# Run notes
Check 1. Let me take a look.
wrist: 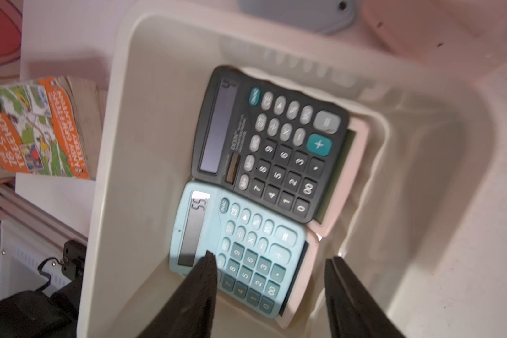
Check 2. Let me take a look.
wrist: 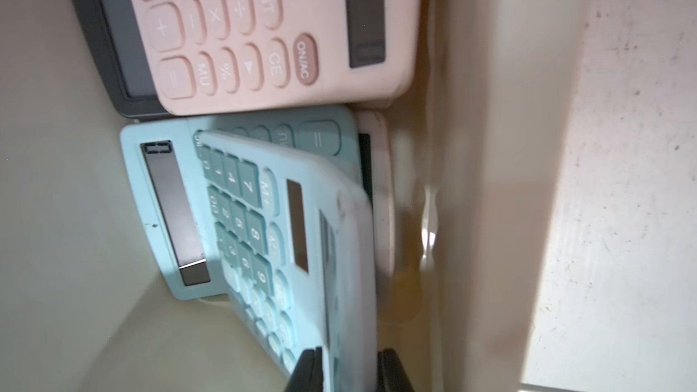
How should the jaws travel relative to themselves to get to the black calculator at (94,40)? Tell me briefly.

Estimate: 14.3 centimetres left, 9.4 centimetres up and 11.1 centimetres forward.

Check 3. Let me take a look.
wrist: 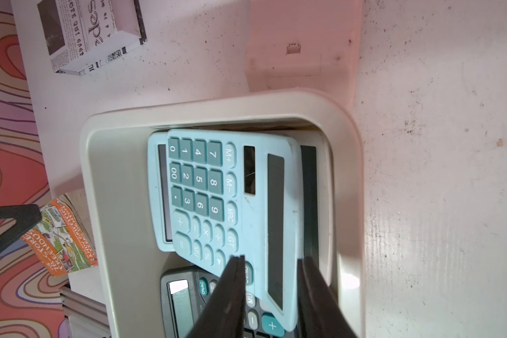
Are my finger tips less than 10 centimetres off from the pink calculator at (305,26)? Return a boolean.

False

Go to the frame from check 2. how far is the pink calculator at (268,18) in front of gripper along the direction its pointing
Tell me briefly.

7.6 centimetres along the approach axis.

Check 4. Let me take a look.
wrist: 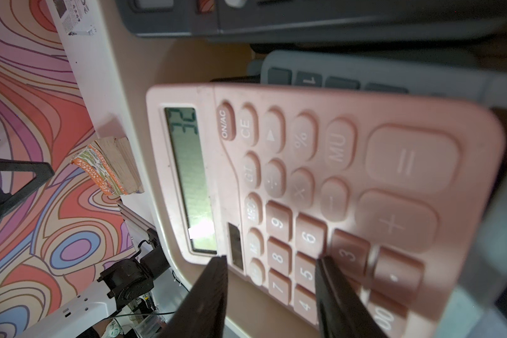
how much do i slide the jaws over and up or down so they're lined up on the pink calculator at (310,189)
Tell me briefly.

The move is 1.5 centimetres right and 3.2 centimetres up.

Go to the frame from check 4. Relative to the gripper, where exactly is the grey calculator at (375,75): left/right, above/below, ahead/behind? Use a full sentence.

The fingertips need to go 3.8 centimetres right, 7.5 centimetres up and 2.3 centimetres forward.

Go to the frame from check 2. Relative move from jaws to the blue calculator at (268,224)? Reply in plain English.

To get to the blue calculator at (268,224): 3.8 centimetres left, 2.5 centimetres up and 4.6 centimetres forward.

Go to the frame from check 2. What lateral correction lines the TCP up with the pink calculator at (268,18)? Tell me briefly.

Maybe 3.7 centimetres left.

